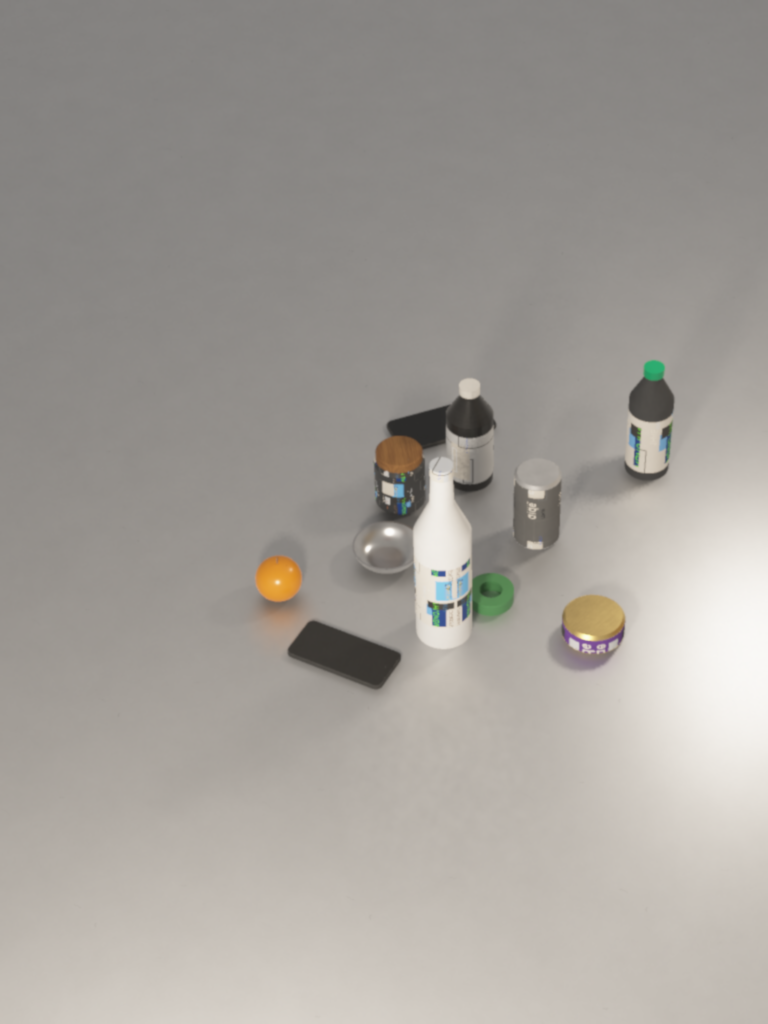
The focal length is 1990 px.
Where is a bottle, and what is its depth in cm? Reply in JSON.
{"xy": [649, 425], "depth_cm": 284.9}
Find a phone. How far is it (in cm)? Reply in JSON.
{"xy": [344, 654], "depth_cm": 268.1}
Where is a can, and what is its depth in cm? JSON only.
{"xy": [593, 624], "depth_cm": 266.9}
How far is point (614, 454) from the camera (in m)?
2.967
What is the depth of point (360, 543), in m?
2.822
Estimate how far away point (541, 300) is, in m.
3.244
